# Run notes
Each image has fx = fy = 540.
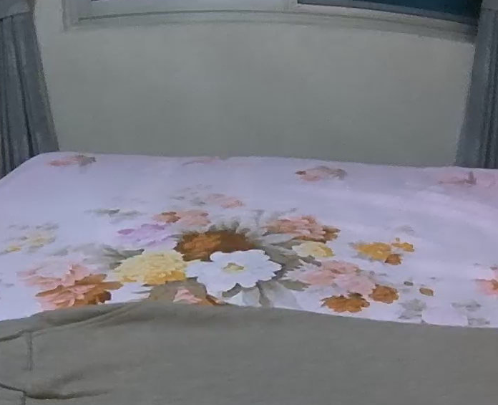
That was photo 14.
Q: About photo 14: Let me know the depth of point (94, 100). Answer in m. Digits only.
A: 2.09
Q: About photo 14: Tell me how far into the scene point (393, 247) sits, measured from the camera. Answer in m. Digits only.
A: 0.87
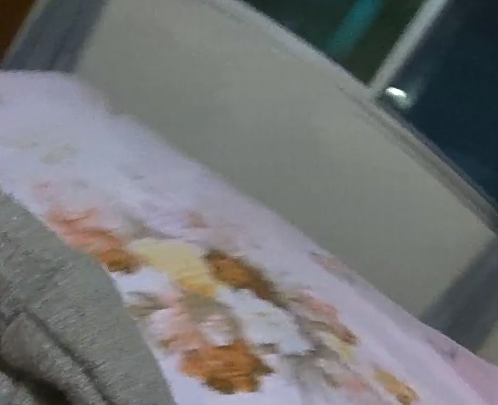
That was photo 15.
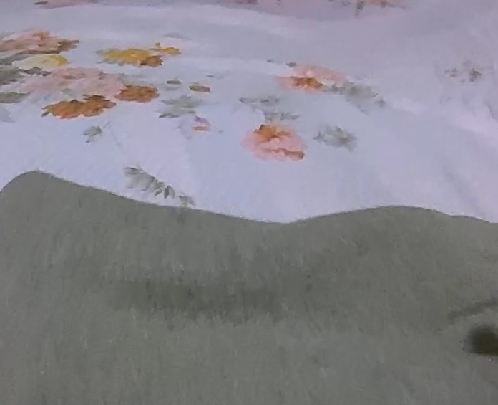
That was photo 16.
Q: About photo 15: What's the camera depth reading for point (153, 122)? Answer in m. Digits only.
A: 1.94
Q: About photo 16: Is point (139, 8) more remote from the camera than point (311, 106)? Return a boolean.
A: True
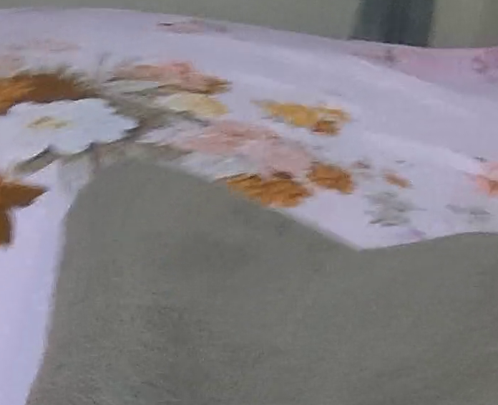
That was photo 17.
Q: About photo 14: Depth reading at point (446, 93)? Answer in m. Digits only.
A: 2.08
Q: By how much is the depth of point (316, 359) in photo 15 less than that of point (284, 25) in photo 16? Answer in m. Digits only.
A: 0.31
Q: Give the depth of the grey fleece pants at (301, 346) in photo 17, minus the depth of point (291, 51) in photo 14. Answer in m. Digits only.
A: -1.89
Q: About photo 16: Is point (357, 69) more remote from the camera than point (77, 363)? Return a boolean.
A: True
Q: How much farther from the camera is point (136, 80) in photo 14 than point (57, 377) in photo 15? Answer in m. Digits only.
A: 2.00
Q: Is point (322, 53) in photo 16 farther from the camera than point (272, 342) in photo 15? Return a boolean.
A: True
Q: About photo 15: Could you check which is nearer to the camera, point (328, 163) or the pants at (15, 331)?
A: pants at (15, 331)
